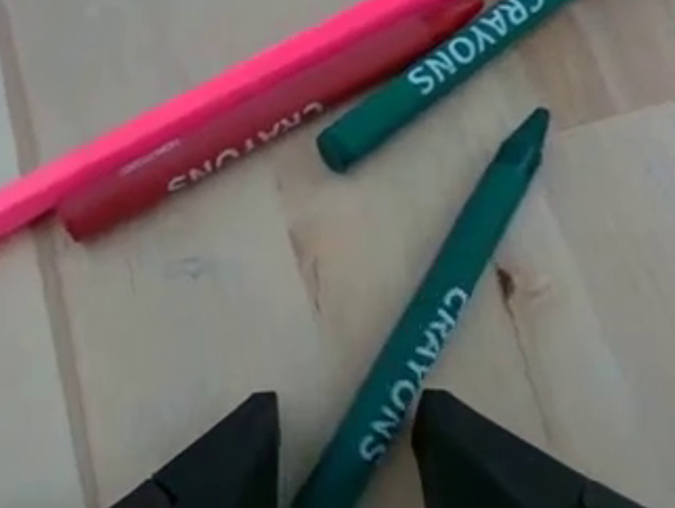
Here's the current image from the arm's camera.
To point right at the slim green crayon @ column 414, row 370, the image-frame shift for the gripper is up.
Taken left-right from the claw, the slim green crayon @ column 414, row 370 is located 0.5cm right.
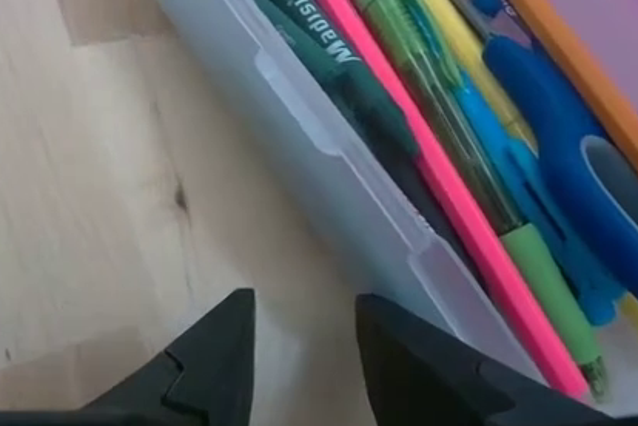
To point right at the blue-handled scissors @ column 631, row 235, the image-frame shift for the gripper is up.
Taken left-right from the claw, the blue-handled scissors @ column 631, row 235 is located 6.0cm right.
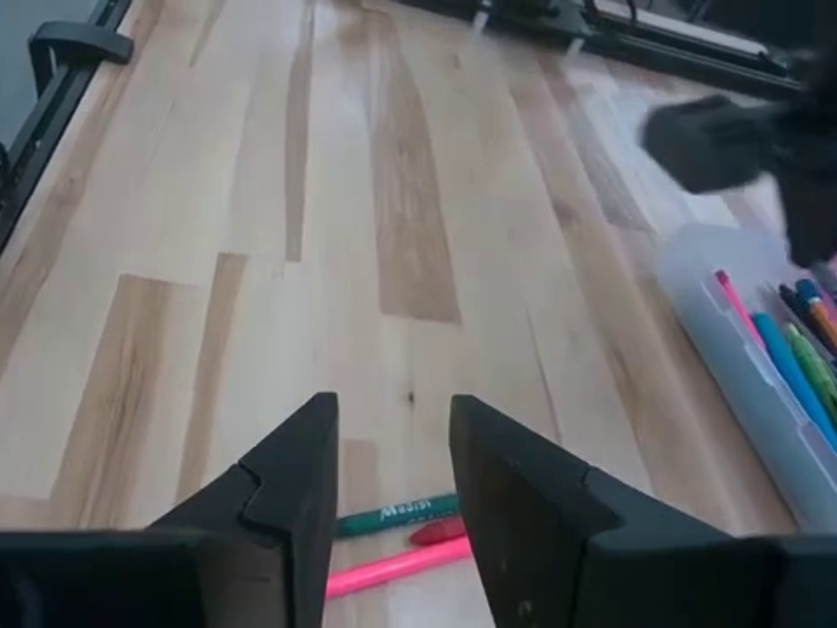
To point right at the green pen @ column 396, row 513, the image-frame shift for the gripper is down.
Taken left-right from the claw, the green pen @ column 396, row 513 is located 1.2cm right.
